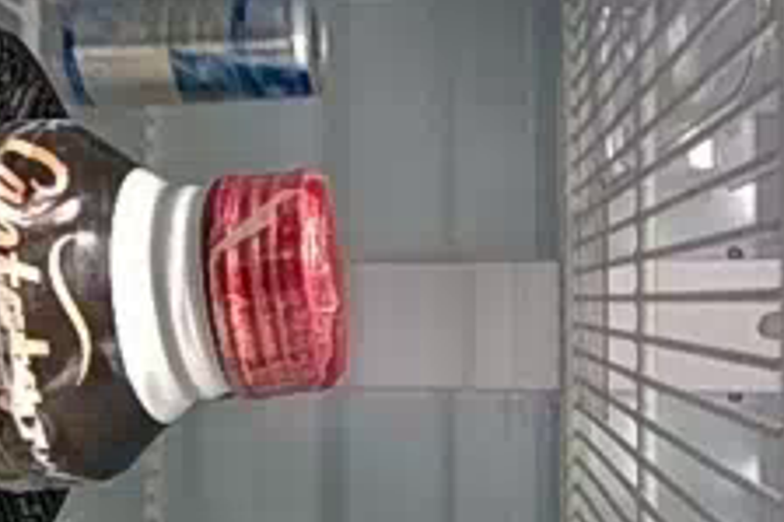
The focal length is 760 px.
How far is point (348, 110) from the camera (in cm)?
52.3
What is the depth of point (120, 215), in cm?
12.6
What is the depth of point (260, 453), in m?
0.54
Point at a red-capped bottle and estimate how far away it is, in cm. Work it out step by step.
Location: (26, 296)
Opposite edges: (22, 127), (22, 485)
Size in pixels = 485 − 127 = 358 px
Physical size ≈ 5.9 cm
Distance = focal length × physical size ÷ size in pixels = 760 × 5.9 ÷ 358 = 12.5 cm
